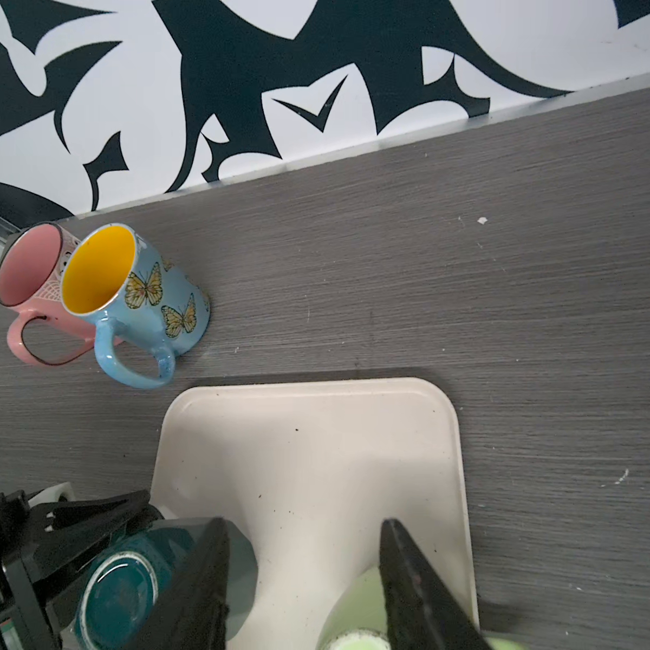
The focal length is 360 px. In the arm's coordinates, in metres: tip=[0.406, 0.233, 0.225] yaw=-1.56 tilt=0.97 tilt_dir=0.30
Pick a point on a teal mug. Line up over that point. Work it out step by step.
Teal mug: at (119, 591)
Spot straight below the gripper: (410, 521)
Offset right in the image ≈ -0.154 m
Offset up in the image ≈ -0.031 m
Image right, in the arm's axes = (cos(yaw), sin(yaw)) = (cos(-1.56), sin(-1.56)) = (0.011, -1.000)
Image up, in the arm's axes = (-sin(yaw), cos(yaw)) = (1.000, 0.011)
Move = offset right × image right + offset up × image up = -0.154 × (0.011, -1.000) + (-0.031) × (1.000, 0.011) = (-0.033, 0.154) m
Target = tip + move = (0.406, 0.233) + (-0.033, 0.154) = (0.373, 0.387) m
Length of the move = √((-0.033)² + 0.154²) = 0.157 m
Already lined up (within 0.02 m)? 0.157 ≥ 0.02, so no
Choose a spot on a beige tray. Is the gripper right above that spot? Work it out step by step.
Beige tray: at (315, 440)
Spot straight below the gripper: (410, 521)
Offset right in the image ≈ -0.071 m
Offset up in the image ≈ 0.060 m
Image right, in the arm's axes = (cos(yaw), sin(yaw)) = (cos(-1.56), sin(-1.56)) = (0.011, -1.000)
Image up, in the arm's axes = (-sin(yaw), cos(yaw)) = (1.000, 0.011)
Move = offset right × image right + offset up × image up = -0.071 × (0.011, -1.000) + 0.060 × (1.000, 0.011) = (0.059, 0.072) m
Target = tip + move = (0.406, 0.233) + (0.059, 0.072) = (0.465, 0.305) m
Length of the move = √(0.059² + 0.072²) = 0.093 m
Lined up (within 0.02 m)? 0.093 ≥ 0.02, so no
